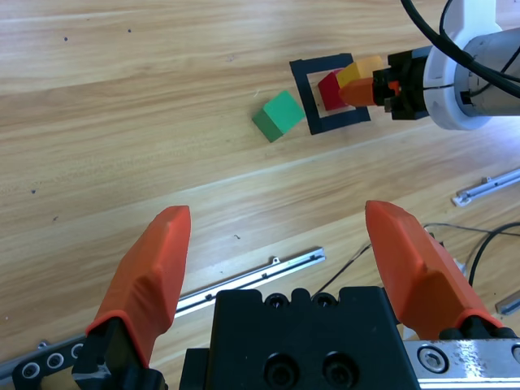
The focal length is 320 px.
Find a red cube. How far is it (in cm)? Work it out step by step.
Pixel: (329, 87)
Edges: (328, 74), (334, 109)
Apparent span = sqrt((334 - 328)**2 + (109 - 74)**2) = 36 px
True span ~ 4.6 cm
Distance from the camera = focal length * true span / apparent span = 320 * 4.6 / 36 = 40.9 cm
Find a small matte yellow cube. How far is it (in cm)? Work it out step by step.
Pixel: (360, 69)
Edges: (337, 78), (382, 62)
Apparent span = sqrt((382 - 337)**2 + (78 - 62)**2) = 48 px
True span ~ 5.3 cm
Distance from the camera = focal length * true span / apparent span = 320 * 5.3 / 48 = 35.3 cm
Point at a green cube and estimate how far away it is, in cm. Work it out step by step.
Pixel: (282, 113)
Edges: (260, 130), (296, 102)
Apparent span = sqrt((296 - 260)**2 + (130 - 102)**2) = 46 px
True span ~ 5.4 cm
Distance from the camera = focal length * true span / apparent span = 320 * 5.4 / 46 = 37.6 cm
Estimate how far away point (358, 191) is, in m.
0.440
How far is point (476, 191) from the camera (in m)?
0.493
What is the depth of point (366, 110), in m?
0.457
